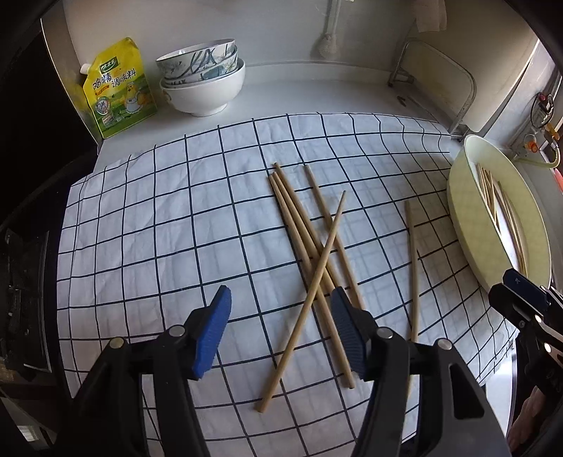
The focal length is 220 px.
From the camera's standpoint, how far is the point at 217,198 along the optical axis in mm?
227

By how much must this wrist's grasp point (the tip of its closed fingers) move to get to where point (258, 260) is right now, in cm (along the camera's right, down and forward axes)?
(-2.1, -1.2, 7.1)

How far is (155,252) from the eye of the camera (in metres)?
0.199

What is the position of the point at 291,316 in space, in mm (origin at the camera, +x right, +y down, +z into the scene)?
(9, 71, 182)

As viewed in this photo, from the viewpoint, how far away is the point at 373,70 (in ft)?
1.185

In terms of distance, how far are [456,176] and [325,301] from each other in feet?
0.799

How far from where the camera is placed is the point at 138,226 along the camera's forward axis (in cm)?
21.0

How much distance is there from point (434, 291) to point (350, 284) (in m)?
0.112

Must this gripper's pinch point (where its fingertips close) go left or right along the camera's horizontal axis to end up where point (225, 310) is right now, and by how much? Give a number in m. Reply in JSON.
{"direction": "left", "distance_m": 0.029}

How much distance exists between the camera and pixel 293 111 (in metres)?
0.310

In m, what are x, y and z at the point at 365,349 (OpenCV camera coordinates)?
(0.031, 0.042, 0.068)

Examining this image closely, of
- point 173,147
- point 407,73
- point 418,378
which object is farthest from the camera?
point 407,73

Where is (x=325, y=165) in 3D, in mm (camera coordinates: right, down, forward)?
(56, -88, 255)

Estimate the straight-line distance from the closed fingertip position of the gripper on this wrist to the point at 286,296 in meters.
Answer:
0.062

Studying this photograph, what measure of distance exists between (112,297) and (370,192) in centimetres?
32.3

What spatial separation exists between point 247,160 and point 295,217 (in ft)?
0.317

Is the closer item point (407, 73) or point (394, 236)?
point (394, 236)

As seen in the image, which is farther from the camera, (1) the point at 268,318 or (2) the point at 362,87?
(2) the point at 362,87

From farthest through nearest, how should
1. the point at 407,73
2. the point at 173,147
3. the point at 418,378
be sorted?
the point at 407,73, the point at 173,147, the point at 418,378

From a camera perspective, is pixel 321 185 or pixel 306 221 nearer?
pixel 306 221

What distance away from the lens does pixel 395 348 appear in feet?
0.203

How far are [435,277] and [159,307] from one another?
300mm

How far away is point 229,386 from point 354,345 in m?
0.137

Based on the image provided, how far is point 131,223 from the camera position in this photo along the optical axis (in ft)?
0.690

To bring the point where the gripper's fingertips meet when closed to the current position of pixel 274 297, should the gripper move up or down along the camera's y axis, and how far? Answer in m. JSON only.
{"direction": "down", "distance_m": 0.021}

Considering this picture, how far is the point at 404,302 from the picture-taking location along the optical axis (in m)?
0.190

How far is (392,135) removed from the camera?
0.928 feet
